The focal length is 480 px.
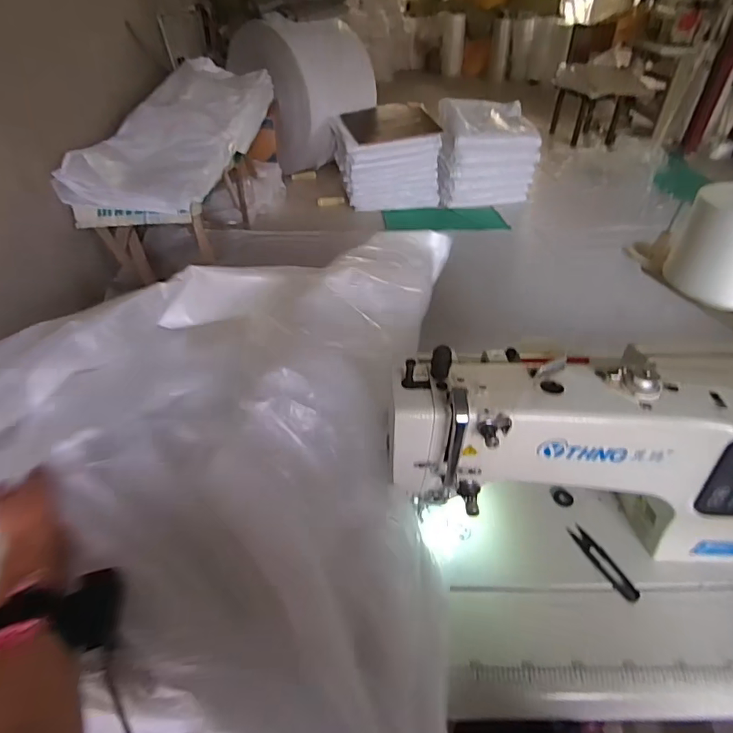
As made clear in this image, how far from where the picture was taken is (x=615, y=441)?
444 mm

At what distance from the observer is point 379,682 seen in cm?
41.7

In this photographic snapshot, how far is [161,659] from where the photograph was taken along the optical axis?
17.35 inches

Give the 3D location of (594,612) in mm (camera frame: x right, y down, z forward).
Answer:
(248, 267, 517)

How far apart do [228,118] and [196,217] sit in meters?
0.62

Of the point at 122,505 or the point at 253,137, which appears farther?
the point at 253,137

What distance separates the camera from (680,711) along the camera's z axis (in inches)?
18.06

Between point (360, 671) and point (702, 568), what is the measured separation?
43.4 cm

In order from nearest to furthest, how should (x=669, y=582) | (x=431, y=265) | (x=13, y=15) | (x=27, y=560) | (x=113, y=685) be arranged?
1. (x=113, y=685)
2. (x=27, y=560)
3. (x=669, y=582)
4. (x=431, y=265)
5. (x=13, y=15)

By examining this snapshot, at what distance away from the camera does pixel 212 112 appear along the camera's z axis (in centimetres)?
226.9

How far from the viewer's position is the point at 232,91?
2.46 meters

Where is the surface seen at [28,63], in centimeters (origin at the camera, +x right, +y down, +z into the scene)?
(-128.7, -115.5, 182.7)

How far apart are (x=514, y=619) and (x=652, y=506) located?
20.5 cm

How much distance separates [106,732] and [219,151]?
2.24m

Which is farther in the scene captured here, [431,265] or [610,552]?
[431,265]

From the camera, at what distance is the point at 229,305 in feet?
2.54

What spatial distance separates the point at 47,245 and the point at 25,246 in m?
0.14

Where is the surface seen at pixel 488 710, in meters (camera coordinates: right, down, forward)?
(0.119, 0.335, 0.463)

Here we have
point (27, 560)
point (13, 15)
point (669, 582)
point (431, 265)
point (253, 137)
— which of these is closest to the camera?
point (27, 560)

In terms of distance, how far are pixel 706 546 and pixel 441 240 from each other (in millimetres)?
573

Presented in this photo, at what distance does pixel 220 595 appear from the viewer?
46.9 cm

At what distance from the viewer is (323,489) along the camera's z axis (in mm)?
492
